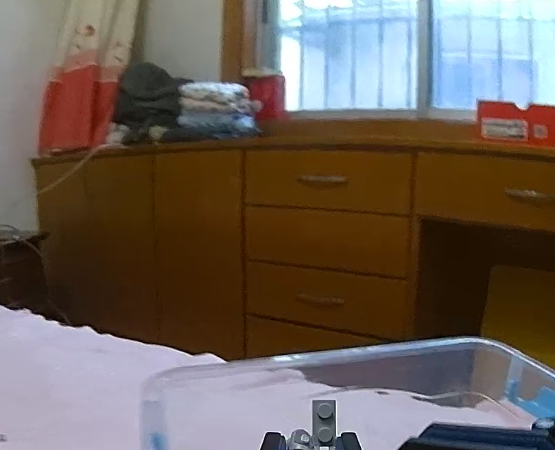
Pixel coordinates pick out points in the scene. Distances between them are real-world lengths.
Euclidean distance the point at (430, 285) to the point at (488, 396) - 38.9in
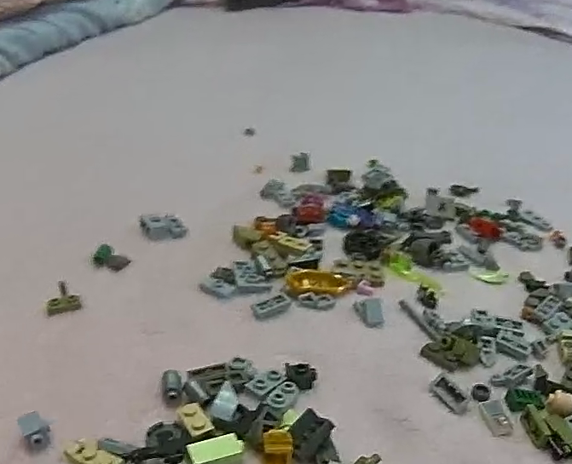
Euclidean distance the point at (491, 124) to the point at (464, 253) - 12.1in
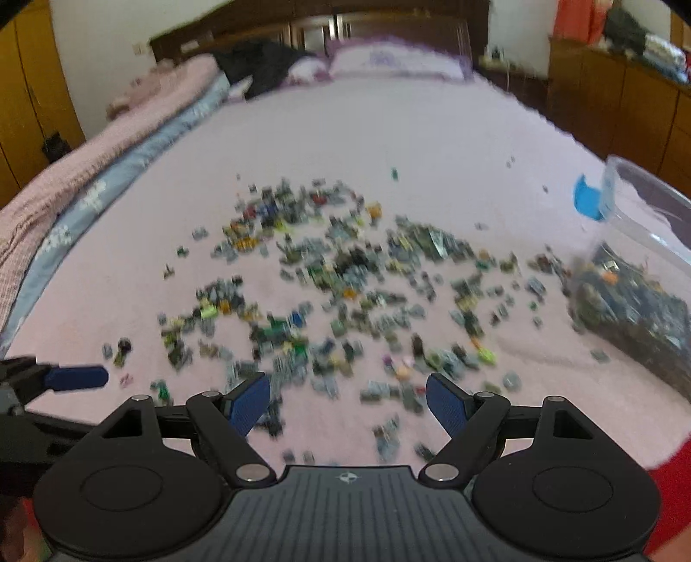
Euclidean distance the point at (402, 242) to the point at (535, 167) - 15.7in
